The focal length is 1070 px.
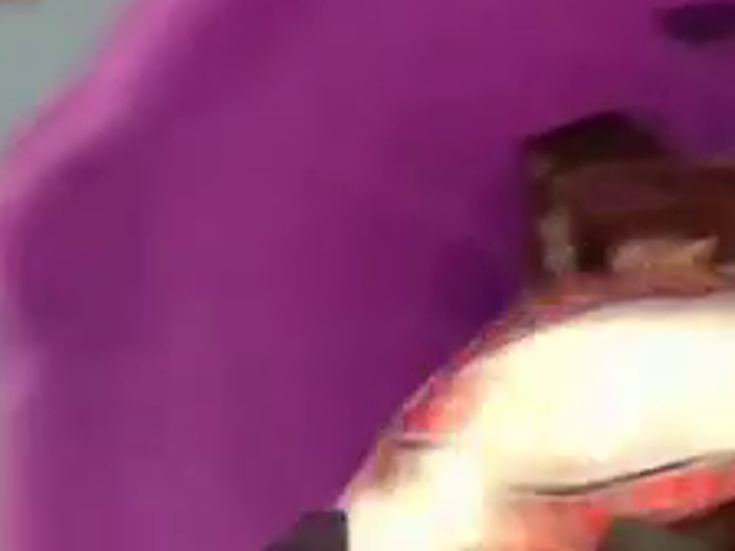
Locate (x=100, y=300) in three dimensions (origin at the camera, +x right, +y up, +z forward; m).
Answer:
(-0.031, -0.003, 0.125)

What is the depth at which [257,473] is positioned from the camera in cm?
15.0

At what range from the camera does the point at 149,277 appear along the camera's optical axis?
13.0 centimetres

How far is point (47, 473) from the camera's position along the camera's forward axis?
4.77 inches

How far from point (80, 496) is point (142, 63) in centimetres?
5.1

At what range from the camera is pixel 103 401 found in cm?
12.8

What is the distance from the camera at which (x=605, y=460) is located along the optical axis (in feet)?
0.434

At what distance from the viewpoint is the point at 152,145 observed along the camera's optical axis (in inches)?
4.81

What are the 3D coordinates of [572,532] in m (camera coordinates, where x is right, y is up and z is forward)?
(0.026, -0.033, 0.131)

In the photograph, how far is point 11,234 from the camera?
0.114m

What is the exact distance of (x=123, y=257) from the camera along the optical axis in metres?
0.126
